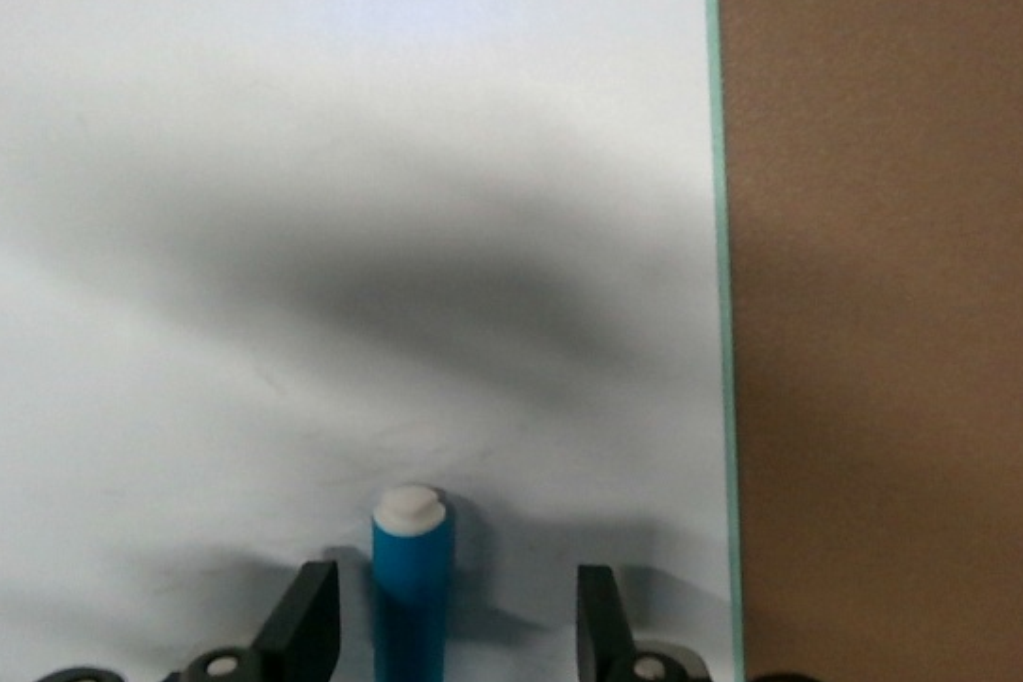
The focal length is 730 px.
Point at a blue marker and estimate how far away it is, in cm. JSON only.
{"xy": [412, 524], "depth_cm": 15.0}
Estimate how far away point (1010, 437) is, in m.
0.164
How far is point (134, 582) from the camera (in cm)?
16.5
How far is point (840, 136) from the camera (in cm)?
15.0
